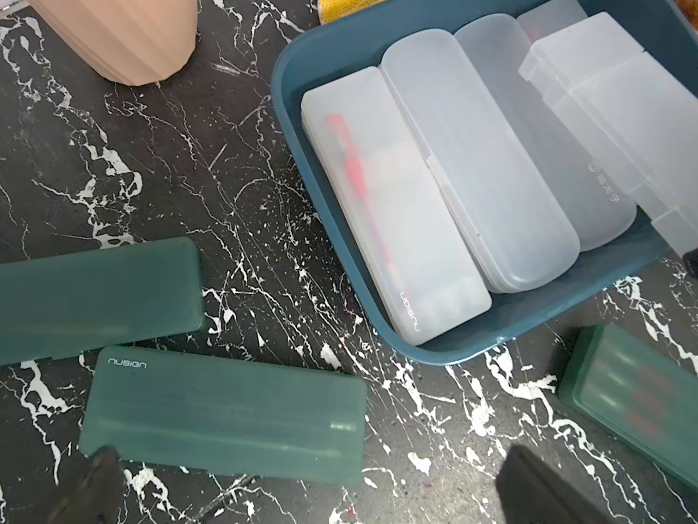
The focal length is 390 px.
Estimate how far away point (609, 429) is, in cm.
29.4
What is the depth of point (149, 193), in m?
0.333
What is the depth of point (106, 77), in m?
0.342
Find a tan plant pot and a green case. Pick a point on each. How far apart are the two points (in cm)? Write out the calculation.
Tan plant pot: at (124, 13), depth ~ 26.3 cm
Green case: at (54, 308), depth ~ 28.1 cm
Offset across the image ~ 19.9 cm
Depth offset = 28.1 - 26.3 = 1.8 cm
Total distance = sqrt(offset across the image**2 + depth offset**2) = sqrt(19.9**2 + 1.8**2) = 20.0 cm
